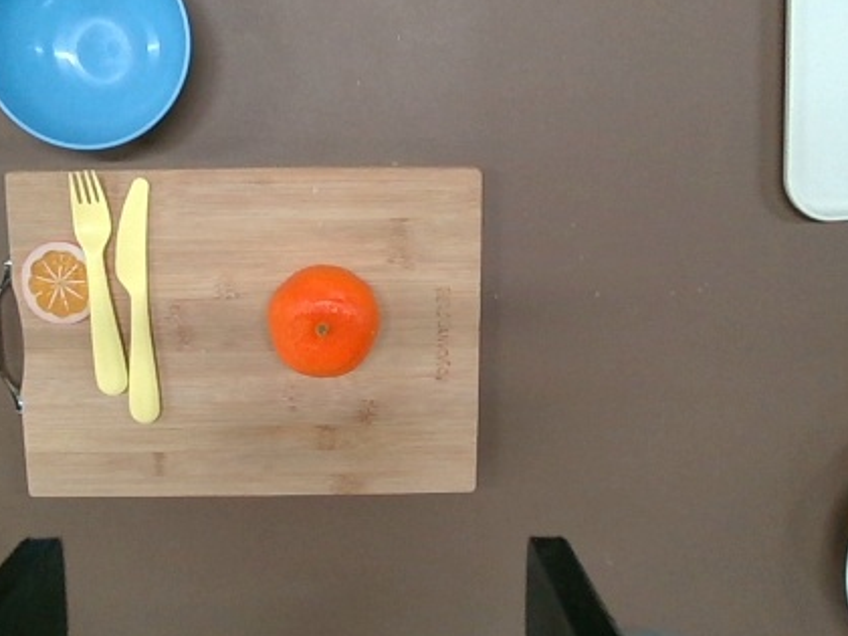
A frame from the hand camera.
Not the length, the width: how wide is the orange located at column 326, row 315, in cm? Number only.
7.1
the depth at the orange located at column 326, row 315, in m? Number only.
0.496
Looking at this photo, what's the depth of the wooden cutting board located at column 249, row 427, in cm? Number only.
56.7
